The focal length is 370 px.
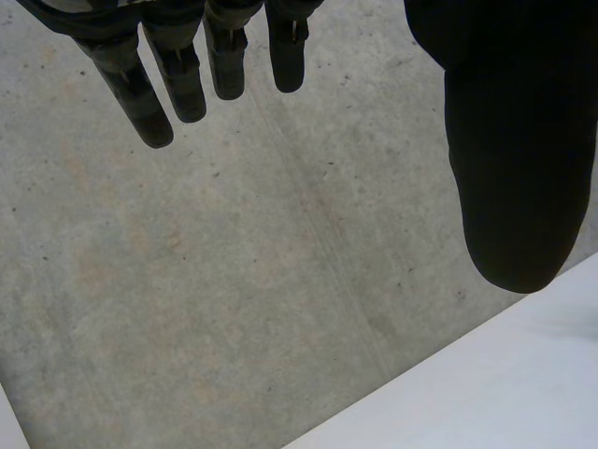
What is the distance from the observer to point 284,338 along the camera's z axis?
0.666 meters

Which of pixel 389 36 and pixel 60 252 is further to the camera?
pixel 389 36

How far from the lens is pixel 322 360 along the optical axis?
2.220ft

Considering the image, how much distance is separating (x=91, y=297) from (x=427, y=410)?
569 mm

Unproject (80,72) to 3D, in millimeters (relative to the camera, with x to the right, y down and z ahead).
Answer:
(-384, -272, 637)

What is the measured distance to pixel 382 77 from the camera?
760mm

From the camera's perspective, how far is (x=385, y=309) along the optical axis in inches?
28.04

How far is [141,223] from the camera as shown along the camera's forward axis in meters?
0.633

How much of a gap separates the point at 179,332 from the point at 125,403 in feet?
0.461

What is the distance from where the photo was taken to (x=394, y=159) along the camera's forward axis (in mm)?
748

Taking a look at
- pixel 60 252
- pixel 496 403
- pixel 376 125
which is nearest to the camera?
pixel 496 403

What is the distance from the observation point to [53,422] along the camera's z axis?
57.9 cm

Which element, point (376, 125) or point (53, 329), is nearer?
point (53, 329)

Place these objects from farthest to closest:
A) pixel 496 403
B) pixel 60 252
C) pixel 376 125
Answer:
pixel 376 125, pixel 60 252, pixel 496 403

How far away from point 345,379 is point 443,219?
14.79 inches

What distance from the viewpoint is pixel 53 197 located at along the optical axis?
609 mm

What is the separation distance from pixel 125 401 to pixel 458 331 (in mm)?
629

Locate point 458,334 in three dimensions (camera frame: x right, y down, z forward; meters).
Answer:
(0.320, 0.216, 0.738)

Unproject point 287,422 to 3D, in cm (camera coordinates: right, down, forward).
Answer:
(-2.2, 34.8, 65.2)

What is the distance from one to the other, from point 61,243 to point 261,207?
13.38 inches

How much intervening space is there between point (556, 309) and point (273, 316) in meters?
0.524

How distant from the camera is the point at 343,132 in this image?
73.0cm
